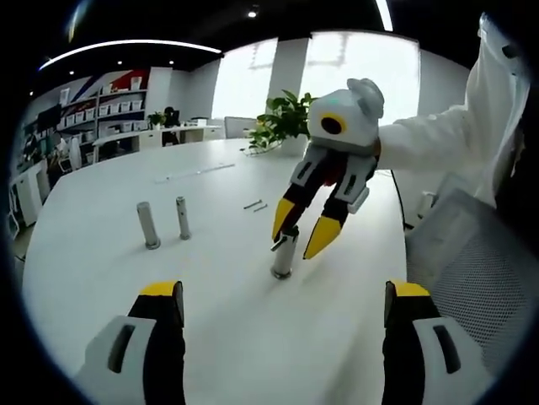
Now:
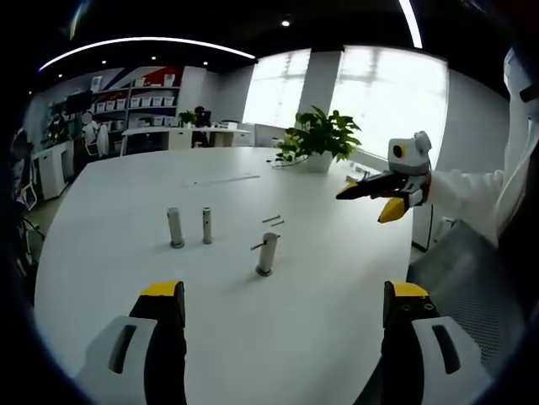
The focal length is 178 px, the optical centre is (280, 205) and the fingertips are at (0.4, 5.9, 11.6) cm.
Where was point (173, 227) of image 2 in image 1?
[145, 224]
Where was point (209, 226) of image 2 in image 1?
[185, 218]
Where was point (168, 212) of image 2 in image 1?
[138, 207]
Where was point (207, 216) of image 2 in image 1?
[182, 206]
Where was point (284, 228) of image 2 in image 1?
[267, 212]
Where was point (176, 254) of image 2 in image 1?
[153, 255]
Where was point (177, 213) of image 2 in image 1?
[148, 208]
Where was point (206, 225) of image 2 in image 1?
[182, 217]
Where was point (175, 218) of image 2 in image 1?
[147, 213]
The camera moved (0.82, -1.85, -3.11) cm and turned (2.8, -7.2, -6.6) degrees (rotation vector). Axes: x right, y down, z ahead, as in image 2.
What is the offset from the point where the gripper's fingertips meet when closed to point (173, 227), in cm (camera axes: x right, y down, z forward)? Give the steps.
In image 1: (145, 224)
Lens distortion: too large to triangulate
Estimated depth: about 23.7 cm
Right of the camera: about -16.7 cm
Down from the camera: about 3.4 cm
Offset = (right, down, depth) - fingertips = (-16.7, 3.4, 23.7) - (0.4, 5.9, 11.6) = (-17.1, -2.5, 12.1) cm
If I closed now, would that point be between the fingertips? no
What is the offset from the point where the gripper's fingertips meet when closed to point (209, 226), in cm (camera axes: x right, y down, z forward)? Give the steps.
In image 1: (185, 218)
Lens distortion: small
Without the rotation = (185, 218) rotated by (-2.8, 7.2, 6.6) degrees = (210, 217)
Shift in y = 217 - 226 = -9 px, too small to triangulate
Estimated depth: about 27.1 cm
Right of the camera: about -11.6 cm
Down from the camera: about 3.4 cm
Offset = (right, down, depth) - fingertips = (-11.6, 3.4, 27.1) - (0.4, 5.9, 11.6) = (-12.0, -2.5, 15.5) cm
If I closed now, would that point be between the fingertips? no
